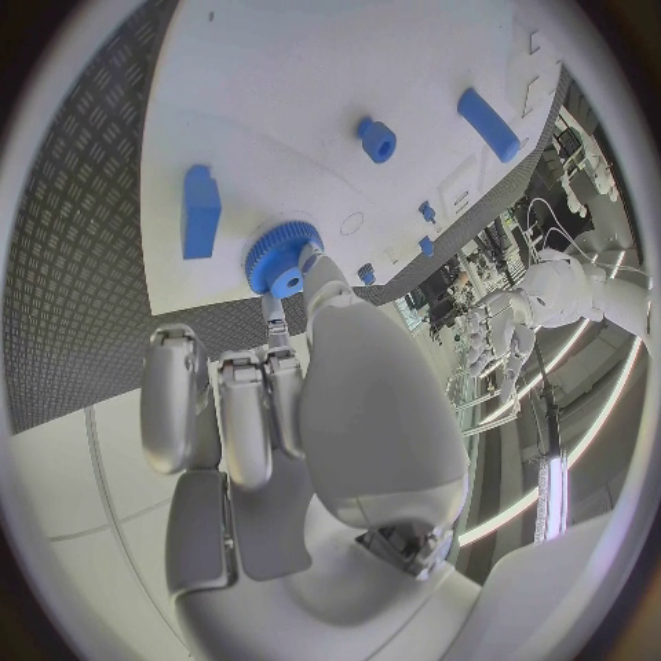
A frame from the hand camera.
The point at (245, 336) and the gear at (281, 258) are 15.9 centimetres apart.
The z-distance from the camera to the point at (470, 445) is 212.2 centimetres.
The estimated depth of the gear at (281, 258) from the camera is 11.7 centimetres.
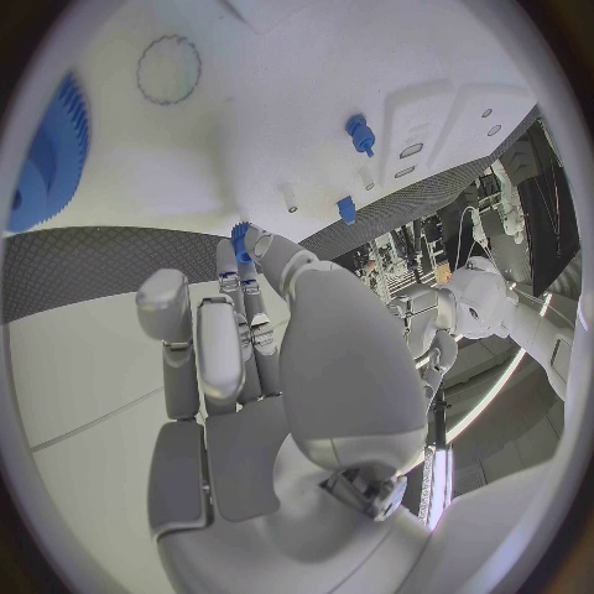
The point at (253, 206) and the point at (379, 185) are 15.2 centimetres apart.
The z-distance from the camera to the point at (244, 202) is 12.6 centimetres.
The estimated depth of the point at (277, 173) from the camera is 11.0 centimetres.
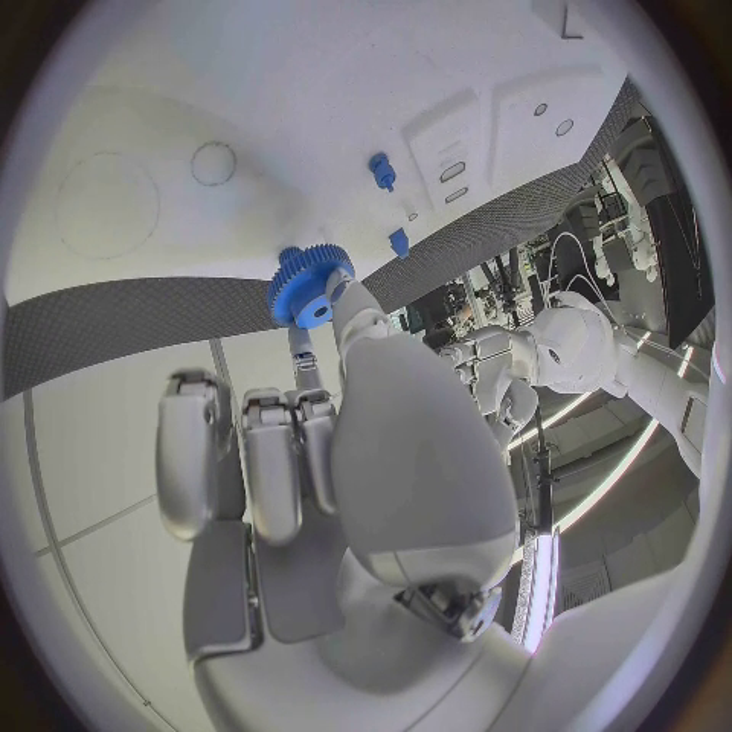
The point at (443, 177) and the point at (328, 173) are 10.1 centimetres apart.
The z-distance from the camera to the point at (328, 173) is 11.2 centimetres.
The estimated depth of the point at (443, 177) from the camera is 14.1 centimetres.
